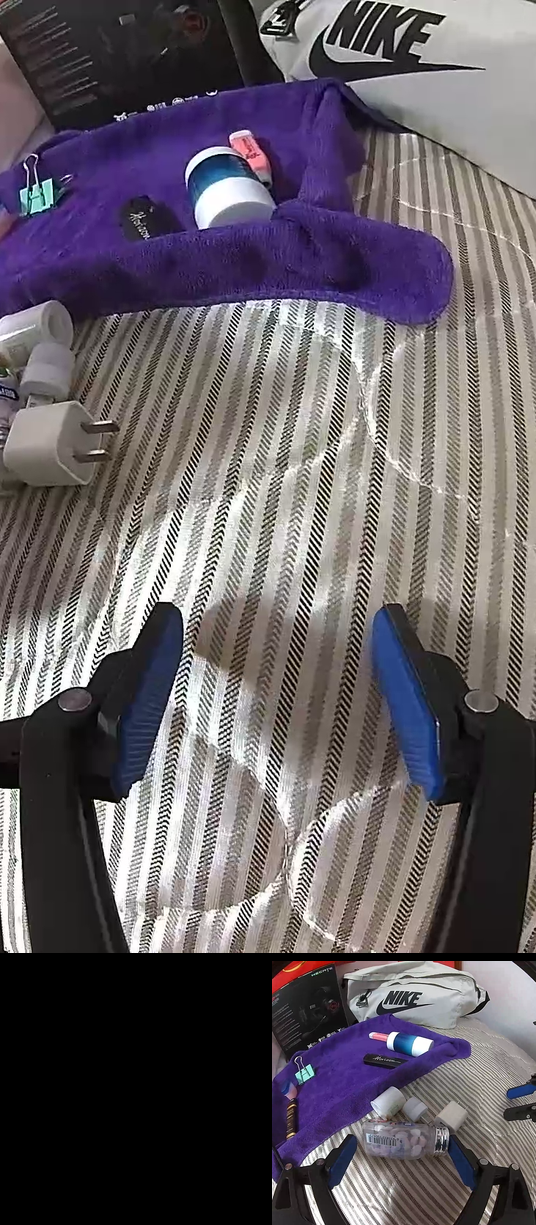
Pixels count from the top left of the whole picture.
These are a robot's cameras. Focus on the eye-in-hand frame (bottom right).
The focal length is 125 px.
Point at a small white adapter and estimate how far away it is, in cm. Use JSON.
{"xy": [416, 1110], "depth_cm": 13.2}
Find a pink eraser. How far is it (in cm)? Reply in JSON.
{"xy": [379, 1036], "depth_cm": 23.4}
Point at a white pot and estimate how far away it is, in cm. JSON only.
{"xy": [388, 1102], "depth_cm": 13.2}
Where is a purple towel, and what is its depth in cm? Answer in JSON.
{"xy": [338, 1087], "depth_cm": 17.5}
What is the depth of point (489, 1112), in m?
0.144
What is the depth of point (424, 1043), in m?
0.171
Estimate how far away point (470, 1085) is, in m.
0.172
